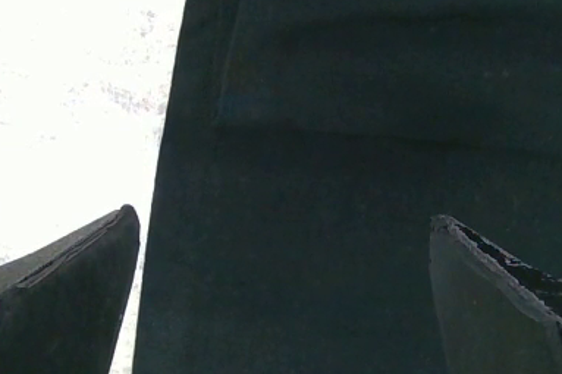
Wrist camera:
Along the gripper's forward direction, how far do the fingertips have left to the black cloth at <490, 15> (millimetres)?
101 mm
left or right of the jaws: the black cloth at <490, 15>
right
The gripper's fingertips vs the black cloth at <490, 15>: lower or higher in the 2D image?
lower
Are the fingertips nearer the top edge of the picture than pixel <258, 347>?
yes
